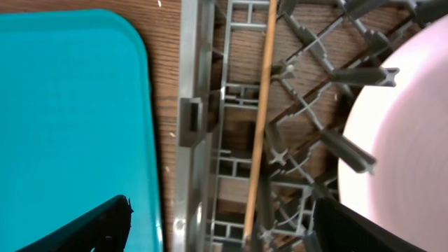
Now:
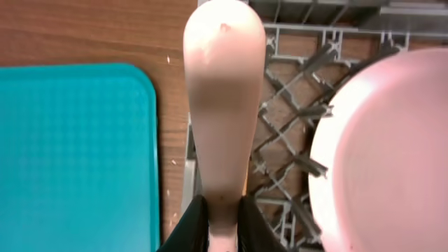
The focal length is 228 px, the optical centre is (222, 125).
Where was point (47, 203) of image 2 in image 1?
[37, 177]
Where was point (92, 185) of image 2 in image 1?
[82, 159]
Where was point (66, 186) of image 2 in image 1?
[54, 160]
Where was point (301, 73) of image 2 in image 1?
[339, 19]
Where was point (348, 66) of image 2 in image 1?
[413, 6]
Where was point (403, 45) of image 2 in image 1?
out of view
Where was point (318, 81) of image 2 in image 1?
[364, 30]
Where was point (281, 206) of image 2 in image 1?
[300, 189]
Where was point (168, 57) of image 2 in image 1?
[159, 0]
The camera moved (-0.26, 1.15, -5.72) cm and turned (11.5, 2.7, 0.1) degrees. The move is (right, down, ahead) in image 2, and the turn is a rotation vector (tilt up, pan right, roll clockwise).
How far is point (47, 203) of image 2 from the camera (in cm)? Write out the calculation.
Same point in image 1: (37, 177)
Lens distortion: small
Corrected for the turn = (37, 177) rotated by (-11.5, -2.7, -0.1) degrees = (4, 232)
Disparity in x = 4 - 47 = -43 px
Pixels from centre = 4 - 222 = -218 px
Depth = (focal length · move right - pixels from centre · move ahead) / disparity = (228 · (-0.26) - (-218) · (-5.72)) / (-43) = (-59.28 - 1246.96) / (-43) = -1306.24 / (-43) = 30.4 cm
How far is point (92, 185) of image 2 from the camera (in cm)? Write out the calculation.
Same point in image 1: (82, 159)
Lens distortion: small
Corrected for the turn = (82, 159) rotated by (-11.5, -2.7, -0.1) degrees = (59, 210)
Disparity in x = 59 - 92 = -33 px
Pixels from centre = 59 - 222 = -163 px
Depth = (focal length · move right - pixels from centre · move ahead) / disparity = (228 · (-0.26) - (-163) · (-5.72)) / (-33) = (-59.28 - 932.36) / (-33) = -991.64 / (-33) = 30.0 cm
